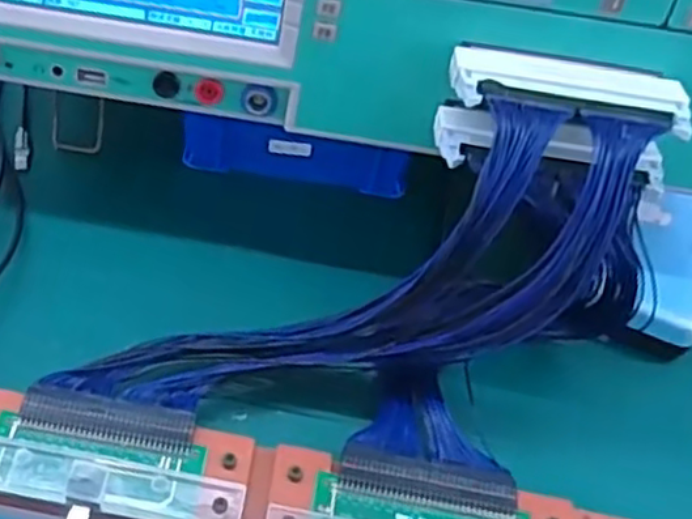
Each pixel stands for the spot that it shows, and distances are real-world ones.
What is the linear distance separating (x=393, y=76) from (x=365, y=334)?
0.404ft

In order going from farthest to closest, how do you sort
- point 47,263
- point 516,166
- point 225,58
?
point 47,263, point 225,58, point 516,166

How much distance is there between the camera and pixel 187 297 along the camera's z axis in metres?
0.515

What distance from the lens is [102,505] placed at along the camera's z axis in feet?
1.149

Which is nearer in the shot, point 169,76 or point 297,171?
point 169,76

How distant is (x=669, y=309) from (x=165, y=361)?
0.272m

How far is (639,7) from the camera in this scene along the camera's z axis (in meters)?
0.378

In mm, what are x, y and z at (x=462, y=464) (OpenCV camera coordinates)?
(54, 96, 395)

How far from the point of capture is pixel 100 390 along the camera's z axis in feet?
1.266

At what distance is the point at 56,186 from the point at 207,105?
0.435 feet

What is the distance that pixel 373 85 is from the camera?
400 mm

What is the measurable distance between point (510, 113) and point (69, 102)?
27.7 cm

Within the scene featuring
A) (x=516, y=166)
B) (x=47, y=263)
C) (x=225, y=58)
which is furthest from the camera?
(x=47, y=263)

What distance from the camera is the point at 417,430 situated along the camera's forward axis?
15.97 inches

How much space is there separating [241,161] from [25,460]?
0.220 metres

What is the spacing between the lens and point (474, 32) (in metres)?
0.385

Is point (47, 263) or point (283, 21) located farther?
point (47, 263)

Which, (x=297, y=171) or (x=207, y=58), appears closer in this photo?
(x=207, y=58)

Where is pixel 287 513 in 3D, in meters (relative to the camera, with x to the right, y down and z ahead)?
(-0.026, 0.112, 0.362)

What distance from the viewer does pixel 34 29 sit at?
0.393 m

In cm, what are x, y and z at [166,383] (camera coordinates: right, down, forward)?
(-8.6, 6.0, 39.1)

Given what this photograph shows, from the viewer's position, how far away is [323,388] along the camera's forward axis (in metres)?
0.423

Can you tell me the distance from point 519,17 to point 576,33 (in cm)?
2.7
